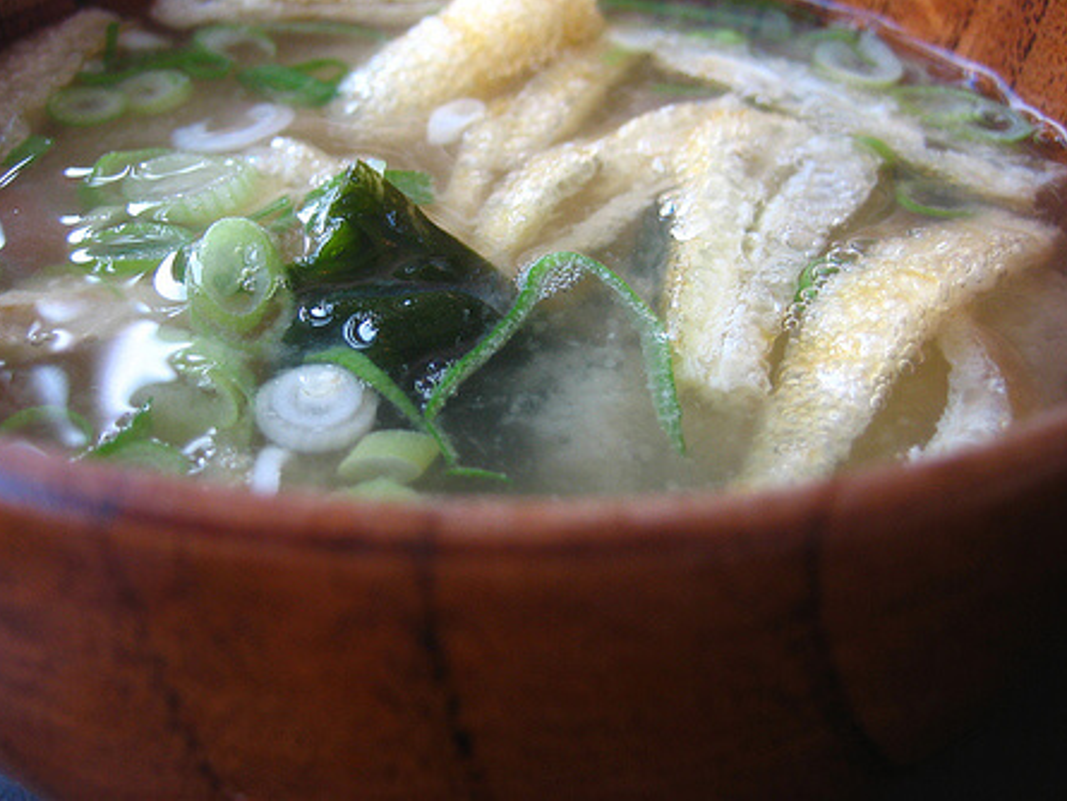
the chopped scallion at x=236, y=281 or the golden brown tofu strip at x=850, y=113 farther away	golden brown tofu strip
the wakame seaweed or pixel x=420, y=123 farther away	pixel x=420, y=123
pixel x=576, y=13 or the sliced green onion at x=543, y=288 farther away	pixel x=576, y=13
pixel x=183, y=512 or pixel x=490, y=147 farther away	pixel x=490, y=147
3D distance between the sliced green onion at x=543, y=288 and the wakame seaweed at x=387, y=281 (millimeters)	13
